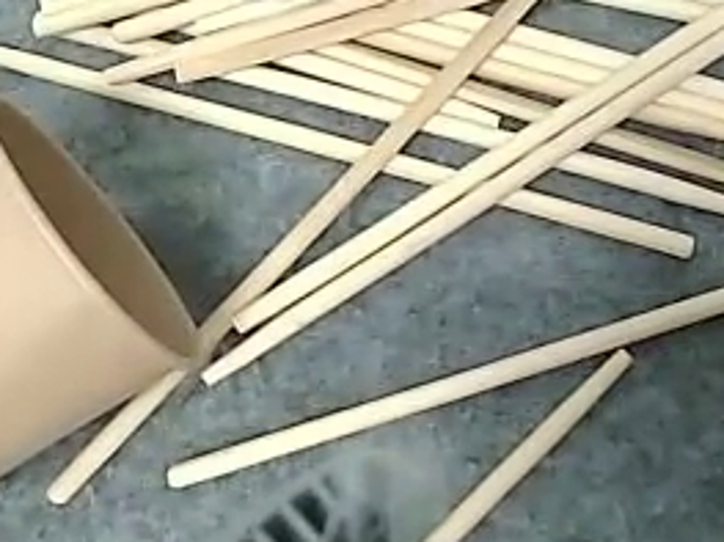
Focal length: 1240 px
Query: the camera and the spot at pixel 700,133 less than 20 cm apart?
Result: no
Query: Estimate, in the real 3D scene, the distance from the spot at pixel 114,248 to the spot at pixel 320,147. Give it in centimetres. Roughly is fine. Just the number.
Result: 6
Query: Can you tell if the spot at pixel 320,147 is more than 40 cm away from the camera?
Result: no
Query: Find the distance between the spot at pixel 114,248 and the camera. Give it in centimetres. Roughly is fine. Just the number.
Result: 29
Query: Estimate how far the spot at pixel 700,133 lies from the spot at pixel 268,45 in the physical scene. Give it in centimetres. Roughly is fine. Just the number.
Result: 11
